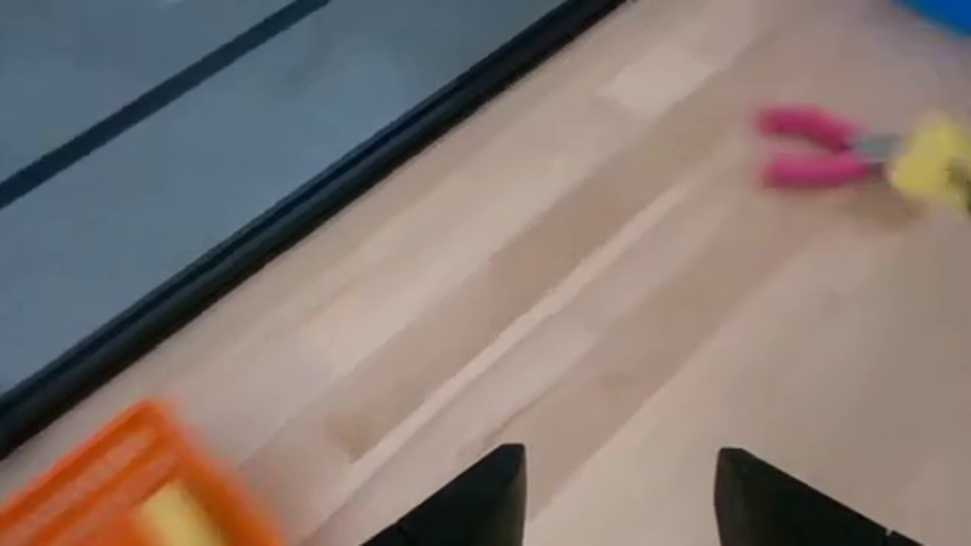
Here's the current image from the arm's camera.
TCP to the orange tray at column 74, row 525 along tool axis	18.5 centimeters
left/right shift for the orange tray at column 74, row 525	left 26.2 centimeters
